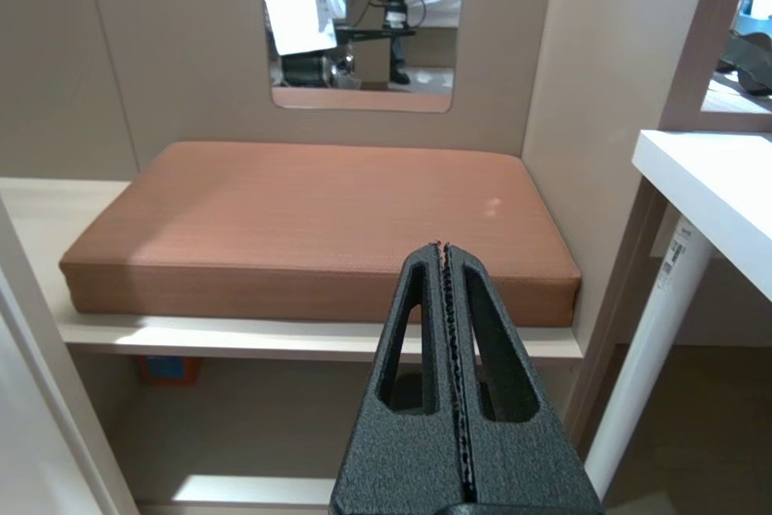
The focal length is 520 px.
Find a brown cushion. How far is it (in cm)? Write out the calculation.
Location: (326, 214)
Edges: (90, 226), (562, 239)
Size in the image = sqrt((562 - 90)^2 + (239 - 226)^2) = 472 px
Actual size: about 67.1 cm
Distance from the camera = focal length * actual size / size in the image = 520 * 67.1 / 472 = 73.9 cm
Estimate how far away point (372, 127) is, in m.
1.000
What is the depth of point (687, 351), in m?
1.271
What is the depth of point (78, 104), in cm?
97.8
